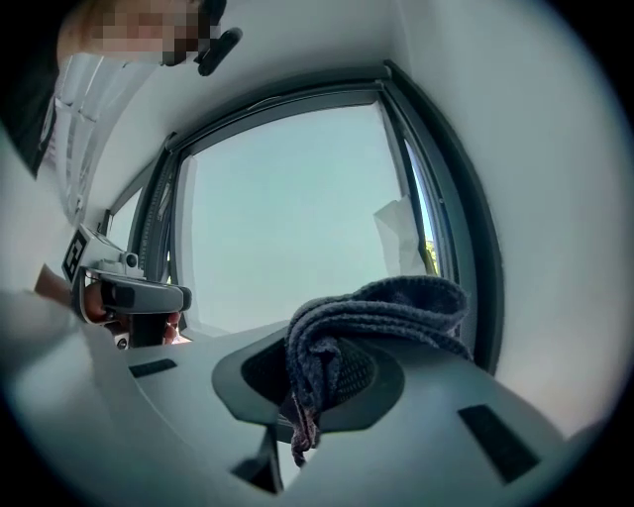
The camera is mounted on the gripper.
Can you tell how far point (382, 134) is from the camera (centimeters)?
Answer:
I'd say 35.7 cm.
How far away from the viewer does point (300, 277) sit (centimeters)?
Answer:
37.7 cm from the camera.
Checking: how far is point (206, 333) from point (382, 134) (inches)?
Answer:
Roughly 35.0 in in a straight line.
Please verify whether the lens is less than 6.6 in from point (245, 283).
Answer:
no
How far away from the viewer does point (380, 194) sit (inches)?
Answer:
It's roughly 13.9 in from the lens.
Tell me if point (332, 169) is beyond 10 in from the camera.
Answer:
yes
